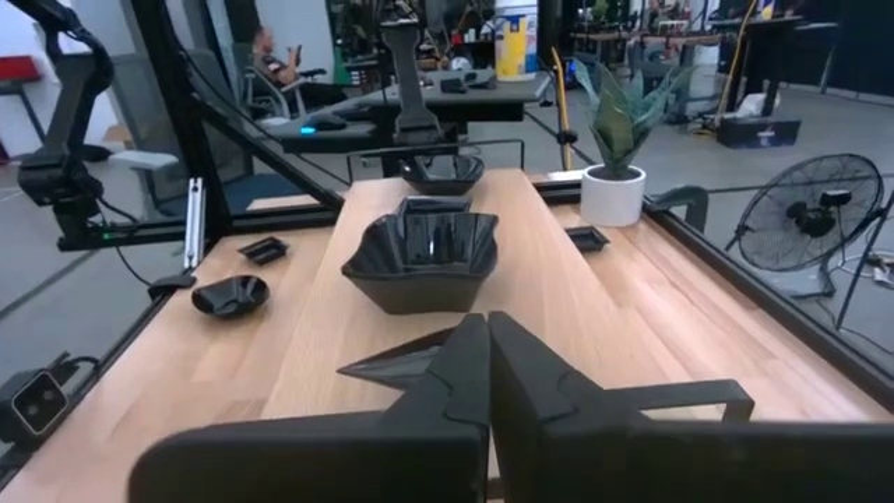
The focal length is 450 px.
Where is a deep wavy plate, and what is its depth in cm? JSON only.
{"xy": [423, 259], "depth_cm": 29.3}
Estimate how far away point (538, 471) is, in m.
0.065
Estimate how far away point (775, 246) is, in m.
1.894
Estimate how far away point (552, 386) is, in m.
0.069
